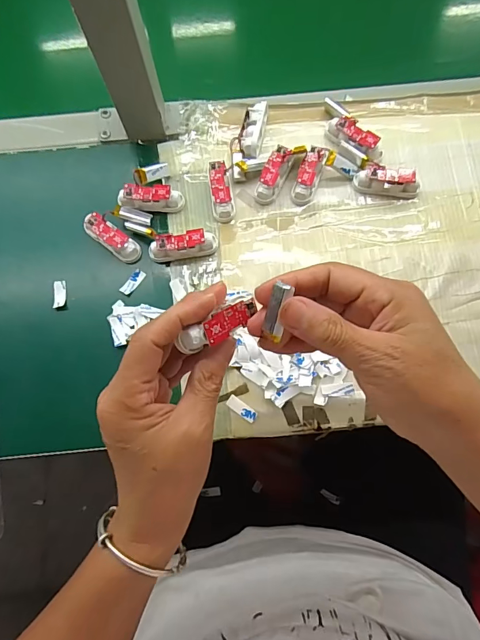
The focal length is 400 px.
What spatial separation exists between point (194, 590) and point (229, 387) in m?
0.196

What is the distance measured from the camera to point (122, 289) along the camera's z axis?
1.204 ft

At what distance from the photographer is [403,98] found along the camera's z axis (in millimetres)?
421

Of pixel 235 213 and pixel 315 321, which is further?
pixel 235 213

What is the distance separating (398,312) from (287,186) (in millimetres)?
222

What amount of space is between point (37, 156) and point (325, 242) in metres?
0.304

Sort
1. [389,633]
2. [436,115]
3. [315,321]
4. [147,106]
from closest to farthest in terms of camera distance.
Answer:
[315,321] → [389,633] → [147,106] → [436,115]

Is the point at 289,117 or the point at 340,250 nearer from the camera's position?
the point at 340,250

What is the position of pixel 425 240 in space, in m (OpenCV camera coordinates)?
(0.174, -0.075, 0.375)

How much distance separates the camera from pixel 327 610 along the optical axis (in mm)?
315

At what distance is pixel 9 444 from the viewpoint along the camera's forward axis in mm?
333

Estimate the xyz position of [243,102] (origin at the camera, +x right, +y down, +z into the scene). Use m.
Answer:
(0.004, -0.222, 0.409)

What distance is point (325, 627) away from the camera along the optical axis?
30.6 centimetres

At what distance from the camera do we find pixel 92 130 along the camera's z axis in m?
0.415

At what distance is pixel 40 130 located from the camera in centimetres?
41.7

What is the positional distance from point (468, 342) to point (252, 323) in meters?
0.221

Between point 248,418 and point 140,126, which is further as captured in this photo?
point 140,126

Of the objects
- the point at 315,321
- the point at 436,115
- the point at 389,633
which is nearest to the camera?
the point at 315,321

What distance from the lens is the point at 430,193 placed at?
0.388m

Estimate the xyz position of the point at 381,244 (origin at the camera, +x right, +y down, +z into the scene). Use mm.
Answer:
(133, -71, 376)

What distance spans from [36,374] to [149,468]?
189 mm

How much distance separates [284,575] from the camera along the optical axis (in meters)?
0.355
